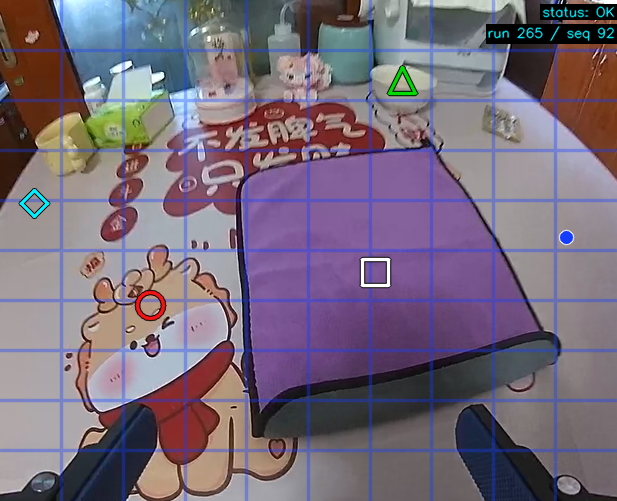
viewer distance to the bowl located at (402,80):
57.7 cm.
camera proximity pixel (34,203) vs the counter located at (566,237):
The counter located at (566,237).
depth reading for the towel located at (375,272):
35.6 cm.
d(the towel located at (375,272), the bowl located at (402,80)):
41.1 cm.
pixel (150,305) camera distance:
34.4 cm.
